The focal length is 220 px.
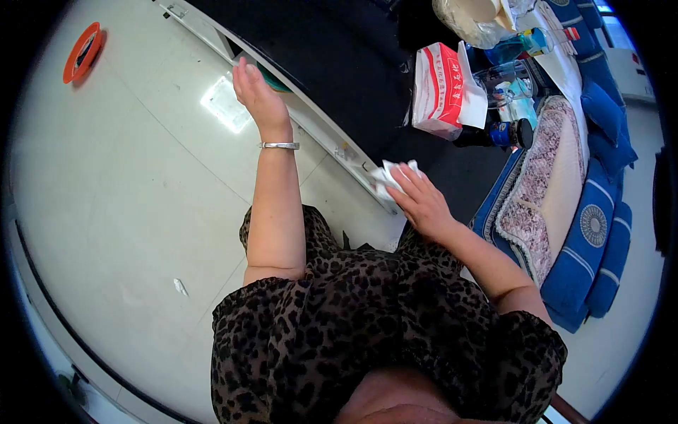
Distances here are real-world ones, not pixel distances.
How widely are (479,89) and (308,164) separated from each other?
0.583 metres

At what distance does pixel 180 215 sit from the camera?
0.643 m

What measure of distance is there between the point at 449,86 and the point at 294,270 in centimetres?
38.8

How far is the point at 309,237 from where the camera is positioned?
1.403ft

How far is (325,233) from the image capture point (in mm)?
465

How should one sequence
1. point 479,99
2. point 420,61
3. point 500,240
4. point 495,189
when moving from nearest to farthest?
point 479,99, point 420,61, point 500,240, point 495,189

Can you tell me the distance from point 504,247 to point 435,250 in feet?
1.276

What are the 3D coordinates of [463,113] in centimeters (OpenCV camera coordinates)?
(19.2, -13.5, 27.7)

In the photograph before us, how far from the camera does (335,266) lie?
12.57 inches

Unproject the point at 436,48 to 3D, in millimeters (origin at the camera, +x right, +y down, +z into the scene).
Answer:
(166, -260, 278)

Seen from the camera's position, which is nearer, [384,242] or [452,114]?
[452,114]

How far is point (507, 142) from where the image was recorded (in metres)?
0.343

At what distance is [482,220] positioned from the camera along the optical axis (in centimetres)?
79.0

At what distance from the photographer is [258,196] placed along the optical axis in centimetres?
30.5

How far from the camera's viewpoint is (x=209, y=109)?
2.051 ft

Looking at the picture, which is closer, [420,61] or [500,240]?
[420,61]

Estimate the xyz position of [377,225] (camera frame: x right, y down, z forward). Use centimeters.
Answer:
(14.7, 10.0, 84.3)

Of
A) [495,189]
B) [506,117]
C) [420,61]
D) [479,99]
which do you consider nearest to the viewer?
[479,99]

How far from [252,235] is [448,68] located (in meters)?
0.421

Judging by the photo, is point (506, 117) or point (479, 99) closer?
point (479, 99)

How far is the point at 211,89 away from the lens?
24.09 inches

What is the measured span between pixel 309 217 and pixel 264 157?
0.638ft

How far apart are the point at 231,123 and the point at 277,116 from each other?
50.8 centimetres
